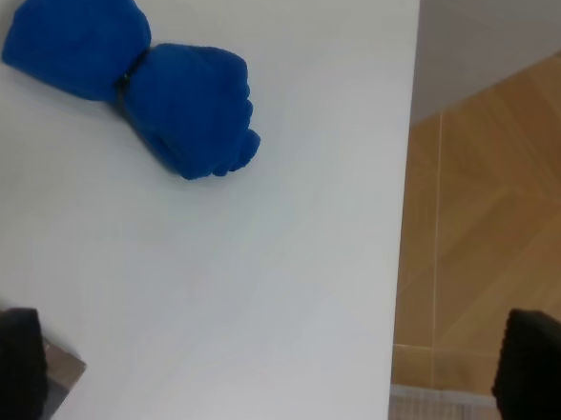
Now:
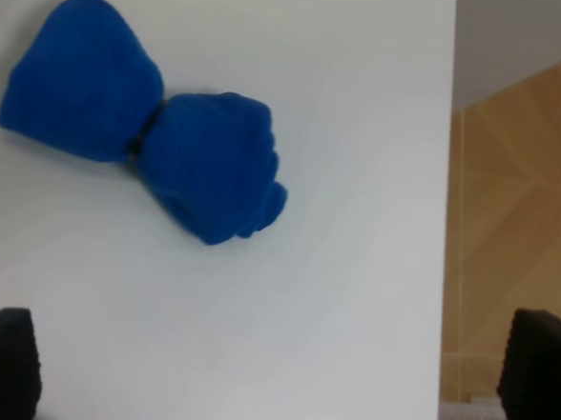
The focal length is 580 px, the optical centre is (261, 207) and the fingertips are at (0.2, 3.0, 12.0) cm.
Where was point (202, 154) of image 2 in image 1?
[183, 94]
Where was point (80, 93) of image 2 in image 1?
[75, 32]
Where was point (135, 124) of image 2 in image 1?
[122, 64]
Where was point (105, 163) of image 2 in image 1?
[96, 102]
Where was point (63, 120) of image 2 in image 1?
[59, 56]
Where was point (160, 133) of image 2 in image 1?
[146, 74]
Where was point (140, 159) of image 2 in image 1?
[127, 96]
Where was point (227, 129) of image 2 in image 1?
[206, 75]
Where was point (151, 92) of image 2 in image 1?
[138, 37]
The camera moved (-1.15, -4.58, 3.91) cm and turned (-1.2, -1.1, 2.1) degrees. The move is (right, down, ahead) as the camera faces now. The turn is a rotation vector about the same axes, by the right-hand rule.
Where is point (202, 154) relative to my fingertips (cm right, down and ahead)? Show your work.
Match in image 1: (183, 94)
Lens distortion: small
Corrected for the turn = (183, 94) rotated by (1.2, 1.1, -2.1) degrees = (190, 84)
Disparity in y = 84 − 154 = -70 px
Pixels from centre = 84 − 207 = -123 px
Depth = (focal length × move down − pixels from centre × move ahead) / disparity = (580 × (-4.58) − (-123) × 3.91) / (-70) = (-2656.4 − (-480.93)) / (-70) = -2175.47 / (-70) = 31.1 cm
Right of the camera = (x − centre x) × depth / focal length = (202 − 261) × 31.1 / 580 = -3.2 cm
Down from the camera = (y − centre y) × depth / focal length = (154 − 207) × 31.1 / 580 = -2.8 cm
From the fingertips = (right, down, depth) − fingertips = (-3.2, -2.8, 31.1) − (0.2, 3.0, 12.0) = (-3.4, -5.8, 19.1) cm
Between the fingers? no
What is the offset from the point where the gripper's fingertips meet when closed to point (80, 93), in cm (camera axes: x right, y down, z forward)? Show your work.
Match in image 1: (75, 32)
Lens distortion: small
Corrected for the turn = (75, 32) rotated by (1.2, 1.1, -2.1) degrees = (80, 27)
Disparity in y = 27 − 93 = -66 px
Pixels from centre = 27 − 207 = -180 px
Depth = (focal length × move down − pixels from centre × move ahead) / disparity = (580 × (-4.58) − (-180) × 3.91) / (-66) = (-2656.4 − (-703.8)) / (-66) = -1952.6 / (-66) = 29.6 cm
Right of the camera = (x − centre x) × depth / focal length = (80 − 261) × 29.6 / 580 = -9.2 cm
Down from the camera = (y − centre y) × depth / focal length = (93 − 207) × 29.6 / 580 = -5.8 cm
From the fingertips = (right, down, depth) − fingertips = (-9.2, -5.8, 29.6) − (0.2, 3.0, 12.0) = (-9.4, -8.8, 17.6) cm
Between the fingers? no
